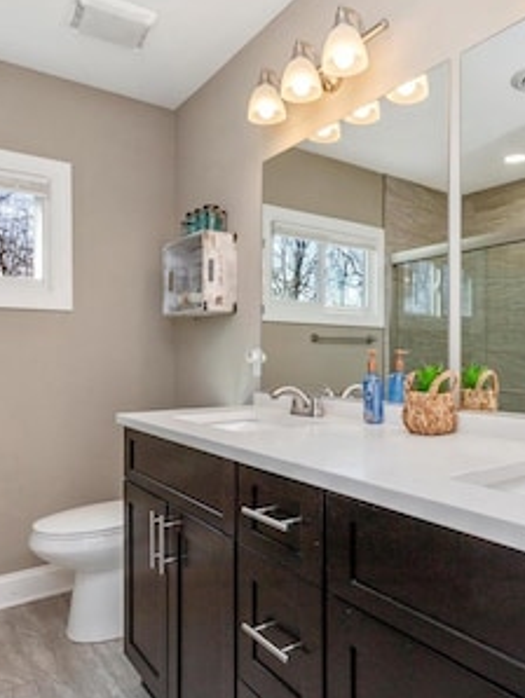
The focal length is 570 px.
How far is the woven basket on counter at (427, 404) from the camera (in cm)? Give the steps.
Endpoints: (443, 369), (443, 436)
Physical size ≈ 17.3 cm
Size in the image = 436 - 369 = 67 px
Depth = focal length · physical size / size in the image = 570 · 17.3 / 67 = 147.2 cm
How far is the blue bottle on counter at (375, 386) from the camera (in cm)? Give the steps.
Endpoints: (373, 347), (373, 425)
Physical size ≈ 23.4 cm
Size in the image = 425 - 347 = 78 px
Depth = focal length · physical size / size in the image = 570 · 23.4 / 78 = 171.0 cm
